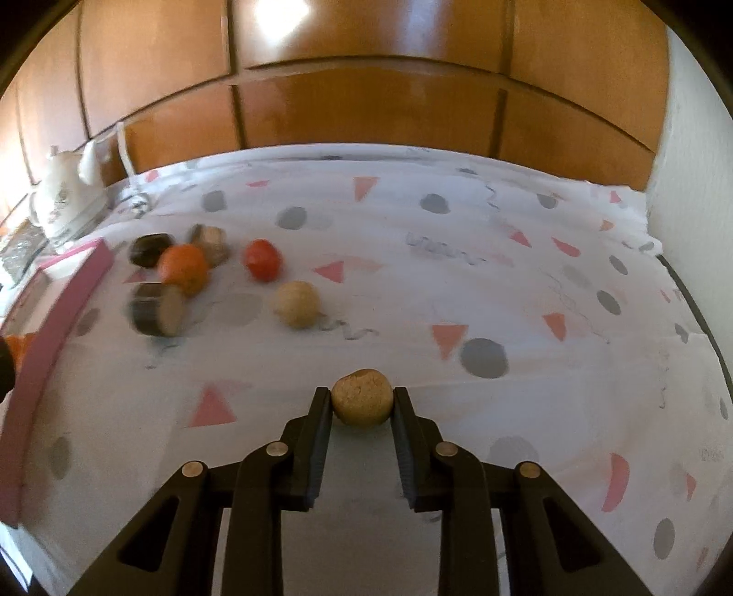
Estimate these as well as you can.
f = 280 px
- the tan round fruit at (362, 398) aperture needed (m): 0.025
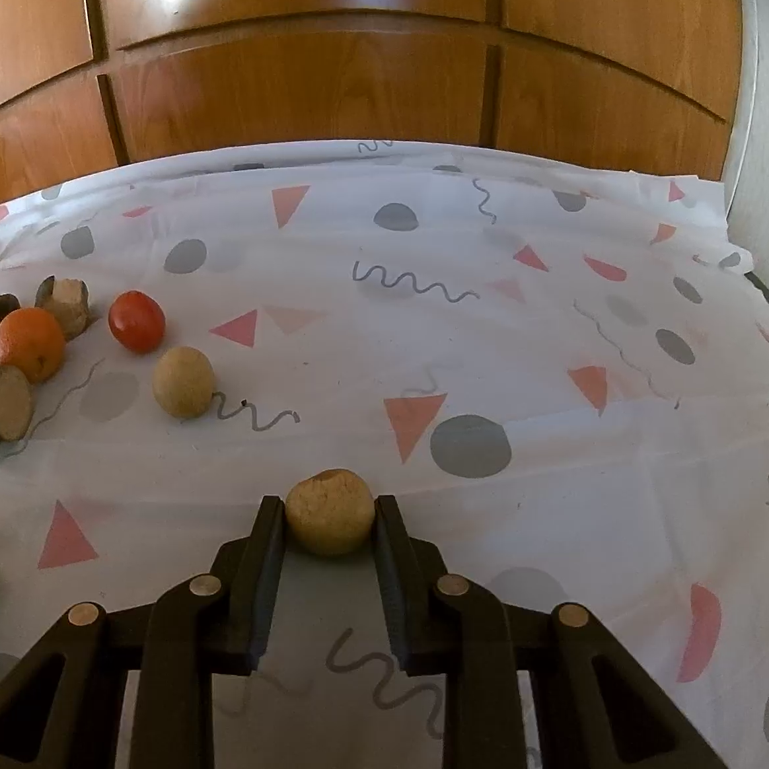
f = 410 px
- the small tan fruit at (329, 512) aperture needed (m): 0.025
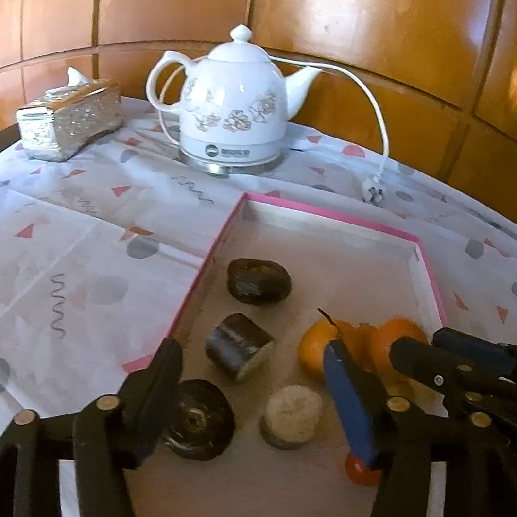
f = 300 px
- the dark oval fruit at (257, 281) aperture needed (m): 0.046
